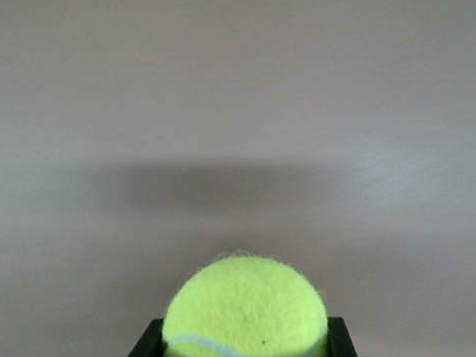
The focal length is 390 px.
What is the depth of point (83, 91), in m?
0.248
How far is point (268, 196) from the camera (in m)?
0.240
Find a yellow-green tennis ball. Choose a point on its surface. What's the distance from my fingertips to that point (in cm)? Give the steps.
Where the fingertips would meet: pixel (247, 334), depth ≈ 16.4 cm
Yellow-green tennis ball: pixel (245, 324), depth ≈ 12.0 cm
Forward = object depth − fingertip depth = 12.0 − 16.4 = -4.4 cm
Right of the fingertips ≈ 0.2 cm
Down from the fingertips ≈ -1.9 cm
Total distance = √(forward² + right² + down²) = √((-4.4)² + 0.2² + (-1.9)²) = 4.8 cm
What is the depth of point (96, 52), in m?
0.247
